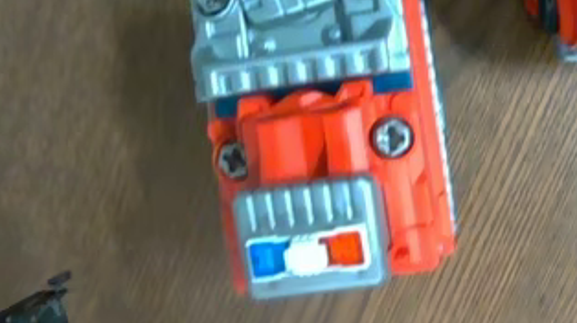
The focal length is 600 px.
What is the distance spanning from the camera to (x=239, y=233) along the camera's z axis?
135 mm

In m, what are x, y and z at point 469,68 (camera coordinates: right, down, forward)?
(0.062, -0.032, 0.198)

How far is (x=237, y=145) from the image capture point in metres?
0.157

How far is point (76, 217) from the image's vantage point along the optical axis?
0.777 feet

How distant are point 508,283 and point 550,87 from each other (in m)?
0.070

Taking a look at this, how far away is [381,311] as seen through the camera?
216 millimetres

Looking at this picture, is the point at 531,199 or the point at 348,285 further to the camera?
the point at 531,199

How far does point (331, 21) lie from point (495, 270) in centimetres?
11.0

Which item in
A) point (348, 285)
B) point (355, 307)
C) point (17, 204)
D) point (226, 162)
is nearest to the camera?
point (348, 285)

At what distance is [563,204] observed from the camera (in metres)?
0.197

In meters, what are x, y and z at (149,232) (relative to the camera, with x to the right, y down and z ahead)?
(-0.050, 0.026, 0.231)

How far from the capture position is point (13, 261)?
0.245 metres

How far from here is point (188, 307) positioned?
0.232m

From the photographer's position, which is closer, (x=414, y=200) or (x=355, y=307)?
(x=414, y=200)

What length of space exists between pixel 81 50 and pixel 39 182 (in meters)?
0.053

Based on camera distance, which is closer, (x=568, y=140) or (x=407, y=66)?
(x=407, y=66)

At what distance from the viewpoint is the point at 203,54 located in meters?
0.156

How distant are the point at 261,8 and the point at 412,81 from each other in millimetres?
44

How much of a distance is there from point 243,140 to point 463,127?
89 millimetres

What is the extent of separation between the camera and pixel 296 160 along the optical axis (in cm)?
14.3

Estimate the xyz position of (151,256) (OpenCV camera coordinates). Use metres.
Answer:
(-0.050, 0.034, 0.232)

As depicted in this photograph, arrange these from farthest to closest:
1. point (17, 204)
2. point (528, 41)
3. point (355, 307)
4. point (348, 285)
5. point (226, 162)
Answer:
point (17, 204) → point (355, 307) → point (528, 41) → point (226, 162) → point (348, 285)
